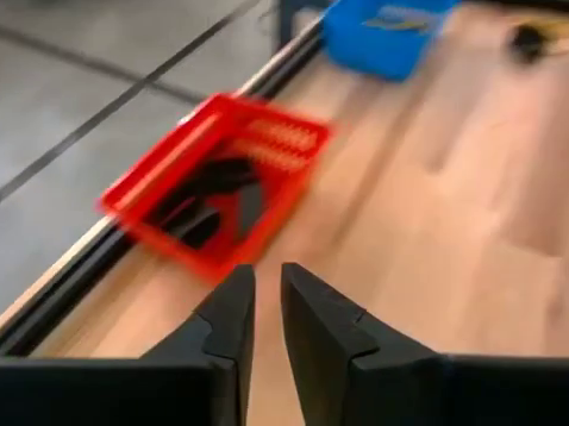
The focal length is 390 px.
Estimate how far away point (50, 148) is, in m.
1.78
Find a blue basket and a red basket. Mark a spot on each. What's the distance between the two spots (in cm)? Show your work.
Blue basket: pixel (369, 33), depth ~ 38.7 cm
Red basket: pixel (235, 127), depth ~ 34.5 cm
Gap across the image ~ 17.2 cm
Depth gap = 38.7 - 34.5 = 4.2 cm
Straight-line distance = sqrt(gap across the image**2 + depth gap**2) = sqrt(17.2**2 + 4.2**2) = 17.7 cm
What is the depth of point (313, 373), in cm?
7.5
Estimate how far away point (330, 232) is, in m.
0.30
